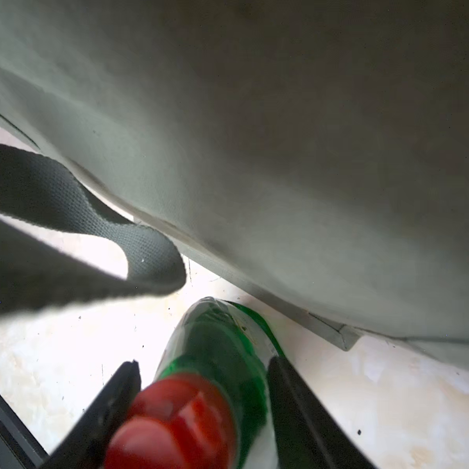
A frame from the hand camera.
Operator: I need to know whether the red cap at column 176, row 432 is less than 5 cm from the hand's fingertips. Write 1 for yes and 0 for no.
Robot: 1
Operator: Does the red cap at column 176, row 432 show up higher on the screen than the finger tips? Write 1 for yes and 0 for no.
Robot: 0
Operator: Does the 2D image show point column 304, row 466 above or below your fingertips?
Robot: below
